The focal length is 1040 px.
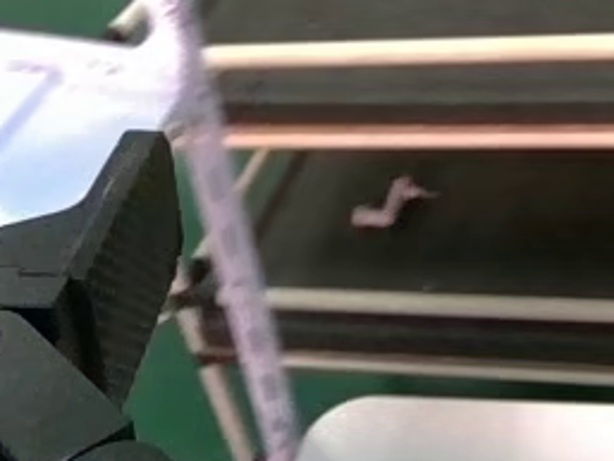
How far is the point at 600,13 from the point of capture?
1291 mm

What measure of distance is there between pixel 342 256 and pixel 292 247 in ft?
0.263

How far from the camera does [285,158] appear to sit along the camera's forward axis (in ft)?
5.877

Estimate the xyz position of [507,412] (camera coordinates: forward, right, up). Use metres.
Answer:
(0.818, 0.158, -0.140)

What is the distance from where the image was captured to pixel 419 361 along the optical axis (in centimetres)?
153.5

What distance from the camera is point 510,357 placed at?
149.5 cm

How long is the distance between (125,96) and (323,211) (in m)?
0.986

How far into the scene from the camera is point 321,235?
1.627 metres

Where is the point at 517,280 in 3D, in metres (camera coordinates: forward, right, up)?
(1.495, 0.306, -0.072)

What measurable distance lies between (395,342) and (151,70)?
0.909 metres

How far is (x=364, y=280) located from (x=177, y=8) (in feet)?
3.001

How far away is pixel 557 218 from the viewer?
5.224 ft

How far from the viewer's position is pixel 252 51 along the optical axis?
130.4 centimetres

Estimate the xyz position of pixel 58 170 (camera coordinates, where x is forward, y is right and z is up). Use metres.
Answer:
(0.642, -0.145, 0.037)

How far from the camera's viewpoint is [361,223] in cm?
163.8

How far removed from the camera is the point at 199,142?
27.66 inches

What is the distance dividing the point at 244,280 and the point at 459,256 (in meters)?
0.794
